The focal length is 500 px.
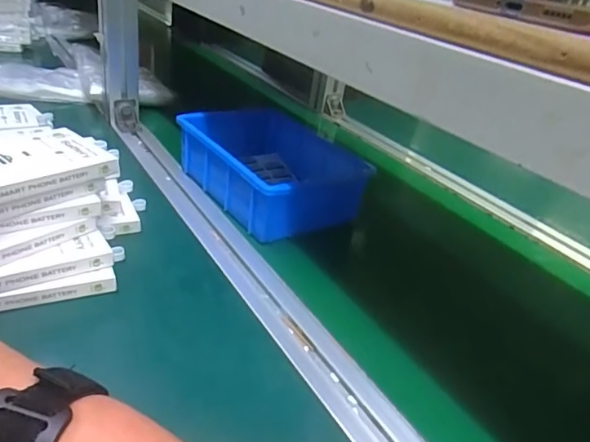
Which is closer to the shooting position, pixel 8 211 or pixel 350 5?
pixel 350 5

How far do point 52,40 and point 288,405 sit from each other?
101.7 centimetres

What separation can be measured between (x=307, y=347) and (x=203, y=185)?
0.809ft

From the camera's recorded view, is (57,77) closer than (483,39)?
No

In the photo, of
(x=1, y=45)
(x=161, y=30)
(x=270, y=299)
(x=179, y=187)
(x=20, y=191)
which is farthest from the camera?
(x=161, y=30)

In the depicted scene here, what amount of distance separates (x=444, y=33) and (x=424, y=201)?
13.70 inches

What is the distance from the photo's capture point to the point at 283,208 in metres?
0.461

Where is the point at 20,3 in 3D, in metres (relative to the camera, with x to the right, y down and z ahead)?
(-0.566, -0.449, 0.995)

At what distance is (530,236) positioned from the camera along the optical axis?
0.570 metres

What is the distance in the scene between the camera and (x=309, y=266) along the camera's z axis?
0.476 m

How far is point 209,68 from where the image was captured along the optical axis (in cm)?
106.0

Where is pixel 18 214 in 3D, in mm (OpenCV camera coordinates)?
(-200, -5, 348)

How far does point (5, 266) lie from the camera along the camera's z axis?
337 millimetres

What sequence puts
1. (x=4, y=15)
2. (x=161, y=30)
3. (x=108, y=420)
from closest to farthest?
(x=108, y=420), (x=4, y=15), (x=161, y=30)

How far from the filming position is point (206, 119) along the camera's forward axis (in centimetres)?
57.8

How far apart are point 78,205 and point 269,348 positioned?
0.603 ft

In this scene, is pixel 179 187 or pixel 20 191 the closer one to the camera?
pixel 20 191

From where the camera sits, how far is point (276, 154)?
2.002ft

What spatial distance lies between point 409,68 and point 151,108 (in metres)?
0.563

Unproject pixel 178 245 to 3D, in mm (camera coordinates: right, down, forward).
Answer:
(-106, 23, 445)

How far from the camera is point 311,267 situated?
1.562 feet

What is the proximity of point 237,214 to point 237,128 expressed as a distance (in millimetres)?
139

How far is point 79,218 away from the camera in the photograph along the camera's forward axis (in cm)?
37.9
